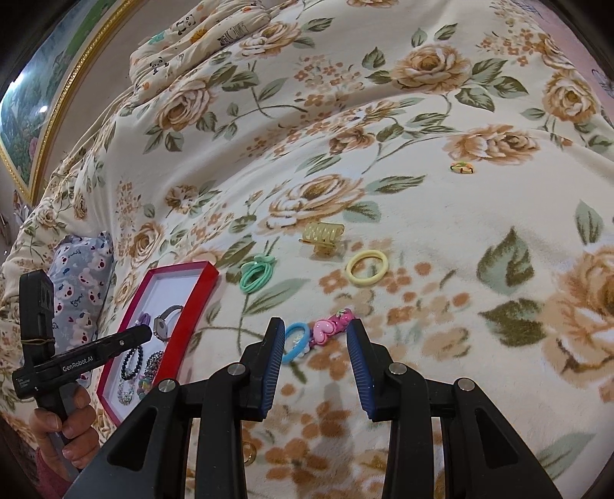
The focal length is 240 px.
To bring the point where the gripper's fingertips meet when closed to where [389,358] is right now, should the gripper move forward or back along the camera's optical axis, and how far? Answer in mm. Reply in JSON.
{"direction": "back", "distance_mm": 42}

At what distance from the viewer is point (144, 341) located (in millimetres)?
197

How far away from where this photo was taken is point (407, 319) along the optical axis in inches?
6.56

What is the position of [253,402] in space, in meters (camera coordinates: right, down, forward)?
(-0.019, 0.046, 0.067)

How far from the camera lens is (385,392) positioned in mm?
70

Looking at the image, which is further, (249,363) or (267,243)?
(267,243)

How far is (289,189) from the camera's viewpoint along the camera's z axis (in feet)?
1.209

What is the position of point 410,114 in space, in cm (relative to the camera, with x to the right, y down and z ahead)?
(18.3, -27.6, 34.8)

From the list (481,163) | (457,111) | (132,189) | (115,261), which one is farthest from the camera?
(115,261)

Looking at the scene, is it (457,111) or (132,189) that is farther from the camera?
(132,189)

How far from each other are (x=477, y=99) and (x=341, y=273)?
0.450m

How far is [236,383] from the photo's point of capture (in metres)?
0.070

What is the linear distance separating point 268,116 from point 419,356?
52.1cm

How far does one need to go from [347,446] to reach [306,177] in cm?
35.9

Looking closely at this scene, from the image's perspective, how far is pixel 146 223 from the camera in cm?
56.2

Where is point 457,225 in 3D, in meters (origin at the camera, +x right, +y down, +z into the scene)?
(0.136, -0.035, 0.188)

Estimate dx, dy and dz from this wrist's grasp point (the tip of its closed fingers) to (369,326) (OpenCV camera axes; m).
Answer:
(0.045, 0.013, 0.051)

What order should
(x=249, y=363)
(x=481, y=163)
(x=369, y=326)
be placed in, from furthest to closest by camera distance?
(x=481, y=163), (x=369, y=326), (x=249, y=363)

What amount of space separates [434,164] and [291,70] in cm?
38.6

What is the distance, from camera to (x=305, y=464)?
0.118m

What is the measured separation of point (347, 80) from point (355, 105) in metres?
0.062

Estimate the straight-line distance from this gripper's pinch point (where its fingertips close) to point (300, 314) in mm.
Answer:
93

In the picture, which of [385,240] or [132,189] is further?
[132,189]

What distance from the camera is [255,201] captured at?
40.3cm

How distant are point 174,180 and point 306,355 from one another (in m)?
0.561

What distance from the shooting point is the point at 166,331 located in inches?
11.84

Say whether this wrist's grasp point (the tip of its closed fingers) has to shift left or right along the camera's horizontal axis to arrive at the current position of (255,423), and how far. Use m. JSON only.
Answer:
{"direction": "left", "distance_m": 0.048}
